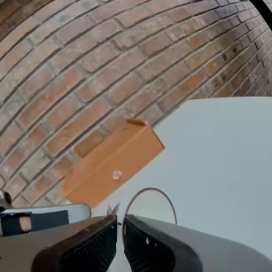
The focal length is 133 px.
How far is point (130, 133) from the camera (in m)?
0.307
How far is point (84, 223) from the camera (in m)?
0.090
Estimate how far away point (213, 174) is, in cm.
16.4
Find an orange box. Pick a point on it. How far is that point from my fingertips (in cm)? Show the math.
Where the fingertips would meet: at (109, 213), depth ≈ 10.7 cm
Orange box: at (114, 159), depth ≈ 27.5 cm
Forward = object depth − fingertip depth = 27.5 − 10.7 = 16.8 cm
Right of the fingertips ≈ 0.0 cm
Down from the fingertips ≈ -3.5 cm
Distance = √(forward² + right² + down²) = √(16.8² + 0.0² + (-3.5)²) = 17.2 cm
